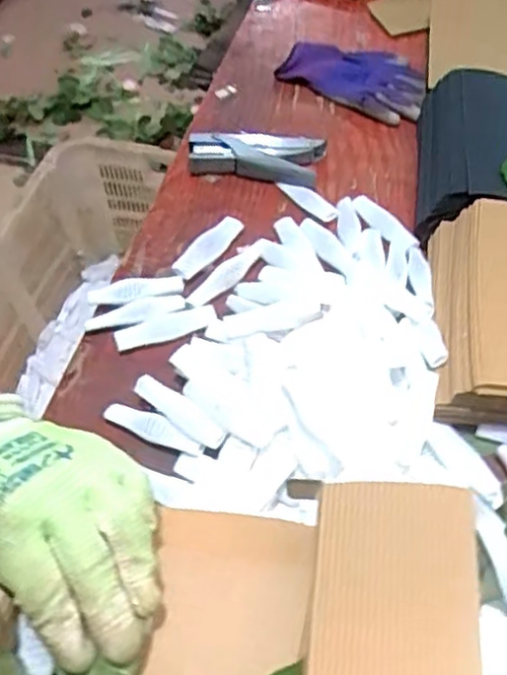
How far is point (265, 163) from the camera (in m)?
0.751
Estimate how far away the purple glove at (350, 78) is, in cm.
86.2
